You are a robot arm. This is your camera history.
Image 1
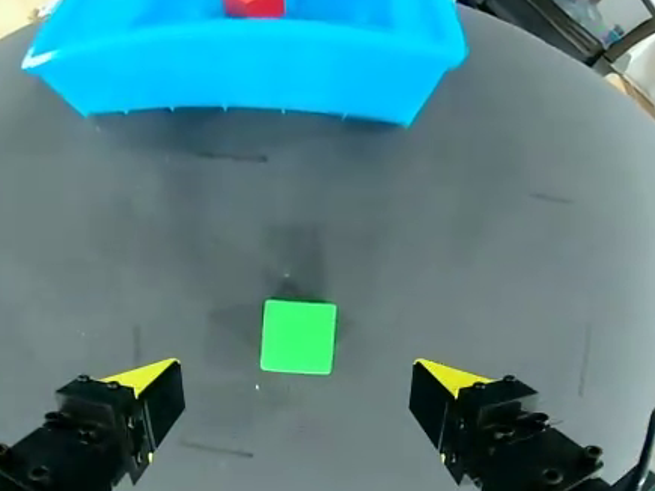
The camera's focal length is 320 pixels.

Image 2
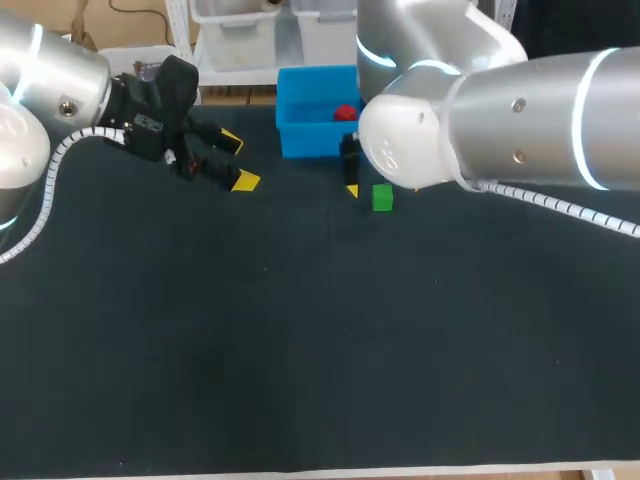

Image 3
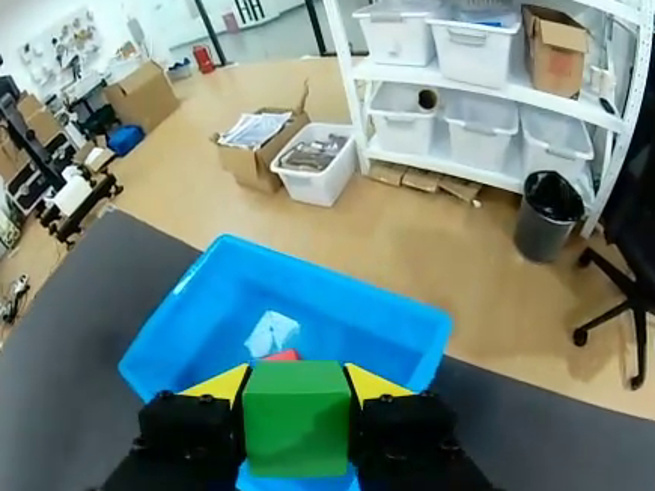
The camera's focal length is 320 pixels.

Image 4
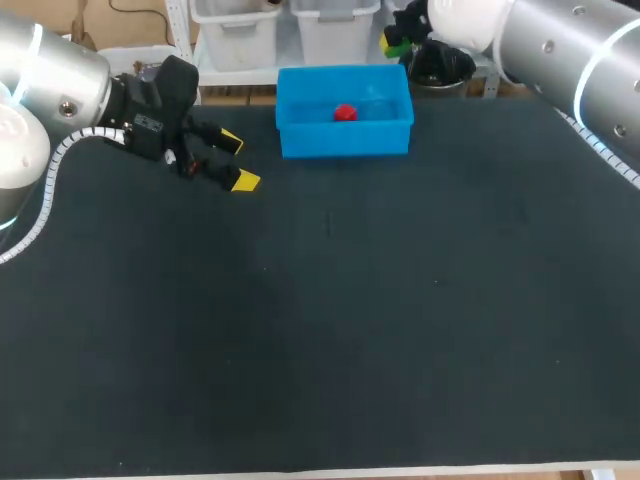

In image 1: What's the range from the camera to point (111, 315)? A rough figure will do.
About 139 mm.
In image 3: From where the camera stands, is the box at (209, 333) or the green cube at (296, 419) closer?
The green cube is closer.
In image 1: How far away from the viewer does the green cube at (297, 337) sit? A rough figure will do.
Around 120 mm.
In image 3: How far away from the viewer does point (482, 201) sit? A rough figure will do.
Approximately 1280 mm.
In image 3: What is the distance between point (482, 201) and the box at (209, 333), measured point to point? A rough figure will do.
Somewhere around 1296 mm.
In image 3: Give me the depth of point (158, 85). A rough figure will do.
It's roughly 2563 mm from the lens.
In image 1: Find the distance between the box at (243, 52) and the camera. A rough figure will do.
Looks like 116 mm.
